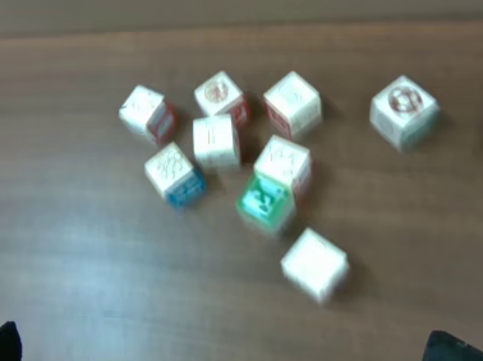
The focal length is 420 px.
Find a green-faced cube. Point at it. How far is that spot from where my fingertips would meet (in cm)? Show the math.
Where the fingertips would meet: at (221, 350), depth ≈ 9.5 cm
Green-faced cube: at (267, 200), depth ≈ 28.3 cm
Ahead = object depth − fingertip depth = 28.3 − 9.5 = 18.8 cm
Right of the fingertips ≈ 3.1 cm
Down from the fingertips ≈ -3.3 cm
Distance = √(ahead² + right² + down²) = √(18.8² + 3.1² + (-3.3)²) = 19.3 cm
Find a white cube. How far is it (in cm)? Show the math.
Pixel: (403, 105)
Edges: (382, 91), (426, 135)
Apparent size = √((426 − 382)² + (135 − 91)²) = 62 px
True size ≈ 4.6 cm
Distance = focal length × true size / apparent size = 420 × 4.6 / 62 = 31.2 cm
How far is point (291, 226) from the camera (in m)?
0.303
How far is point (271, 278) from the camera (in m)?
0.292
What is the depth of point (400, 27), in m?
0.342
